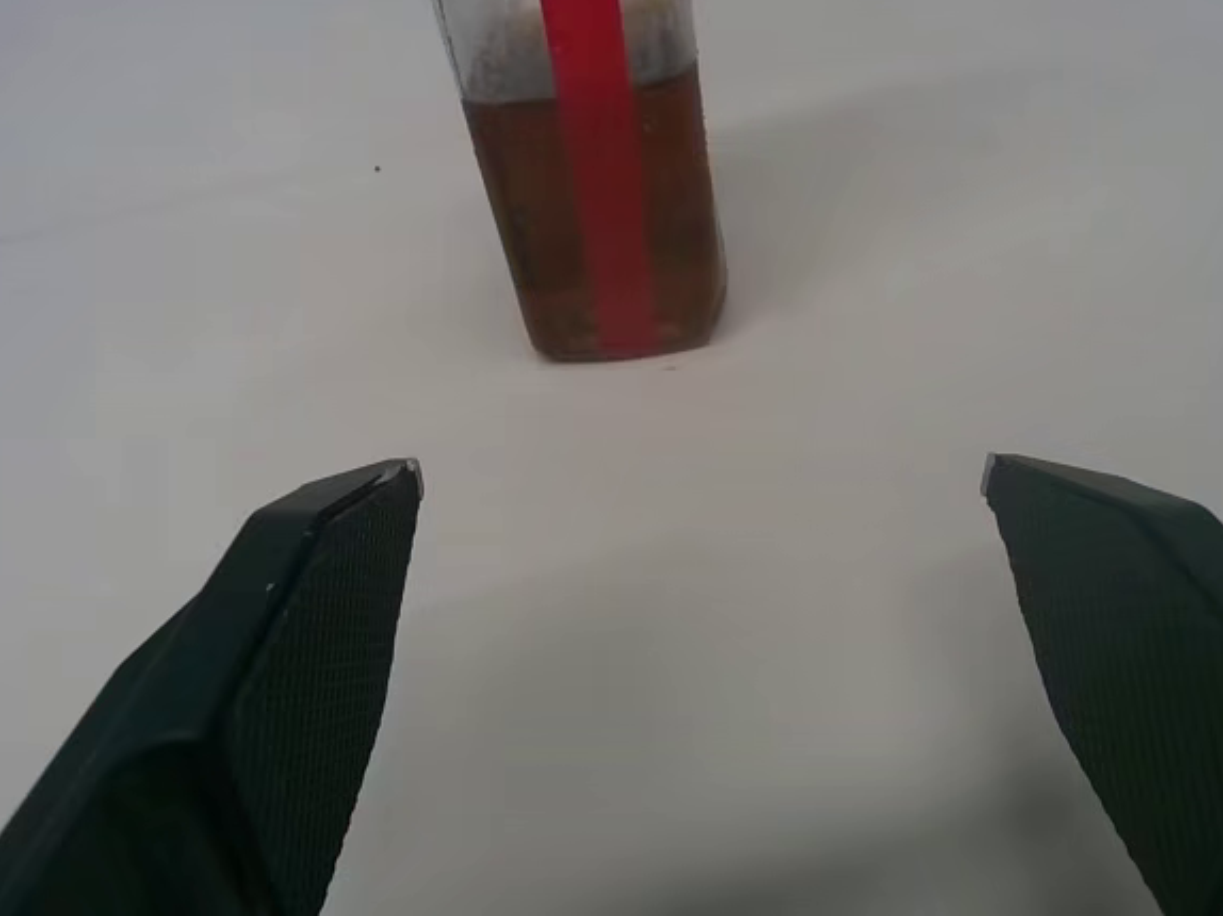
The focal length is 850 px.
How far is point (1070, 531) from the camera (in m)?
0.084
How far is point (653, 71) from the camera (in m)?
0.149
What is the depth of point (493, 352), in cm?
18.8
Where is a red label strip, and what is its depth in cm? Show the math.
Position in the image: (591, 37)
Opposite edges: (562, 127), (636, 114)
Apparent span = sqrt((636 - 562)^2 + (127 - 114)^2) = 75 px
Actual span ≈ 1.3 cm
Depth = focal length * actual span / apparent span = 850 * 1.3 / 75 = 14.7 cm
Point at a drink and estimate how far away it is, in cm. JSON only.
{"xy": [520, 143], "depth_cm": 15.6}
